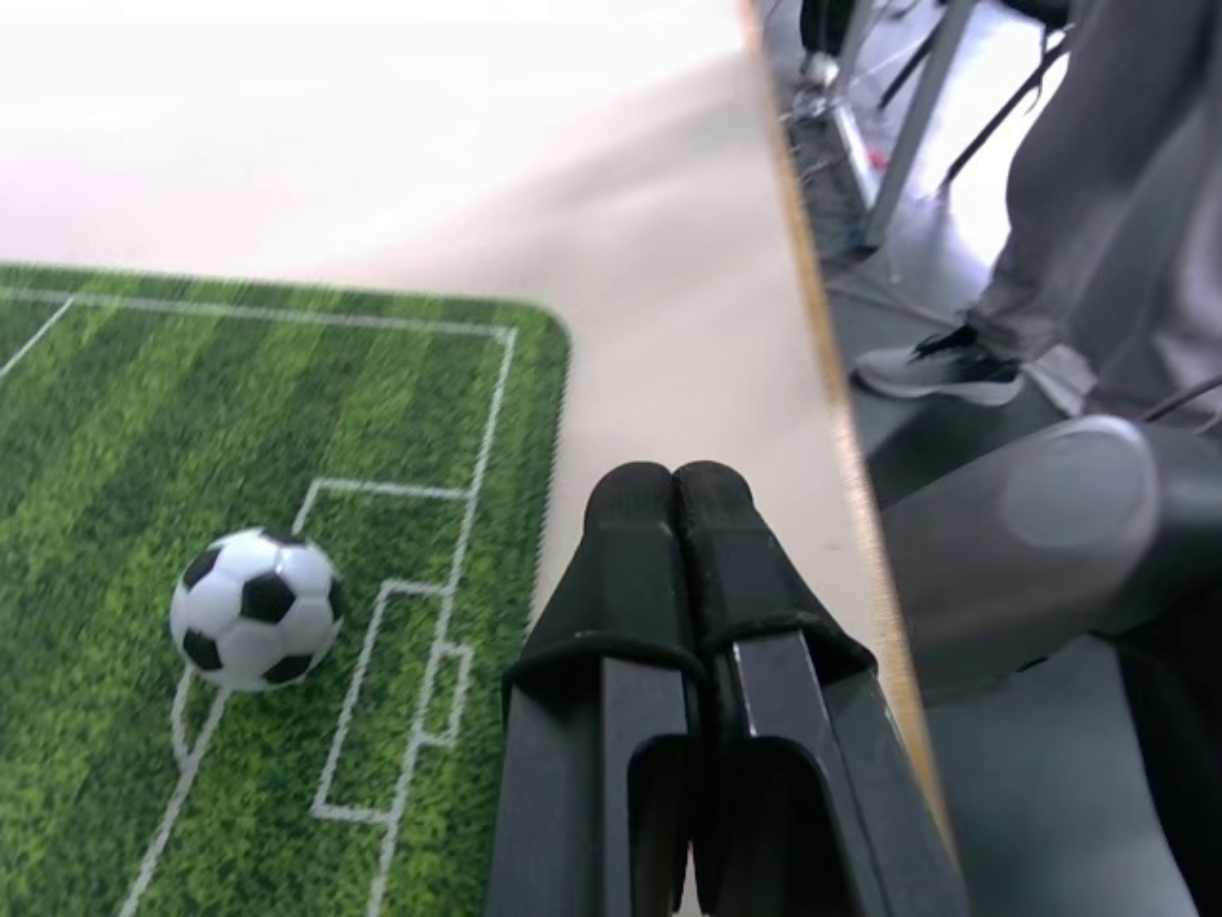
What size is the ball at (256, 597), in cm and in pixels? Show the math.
Actual span ≈ 2.6 cm
Edges: (256, 528), (256, 690)
Span in the image = 690 - 528 = 162 px
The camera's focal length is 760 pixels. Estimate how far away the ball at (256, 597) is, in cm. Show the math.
Depth = focal length × actual span / span in the image = 760 × 2.6 / 162 = 12.2 cm
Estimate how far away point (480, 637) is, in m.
0.123
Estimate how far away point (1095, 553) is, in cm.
29.7
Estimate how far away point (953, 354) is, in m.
1.144
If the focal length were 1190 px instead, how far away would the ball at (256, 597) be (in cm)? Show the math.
Depth = focal length × actual span / span in the image = 1190 × 2.6 / 162 = 19.1 cm
